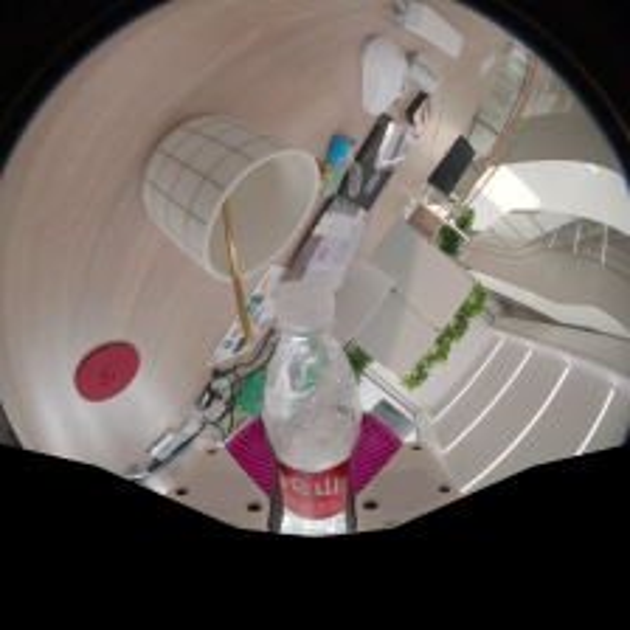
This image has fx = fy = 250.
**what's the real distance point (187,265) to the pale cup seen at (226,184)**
144 mm

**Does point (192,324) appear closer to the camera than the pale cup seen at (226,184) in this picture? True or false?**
false

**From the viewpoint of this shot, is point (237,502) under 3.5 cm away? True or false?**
false

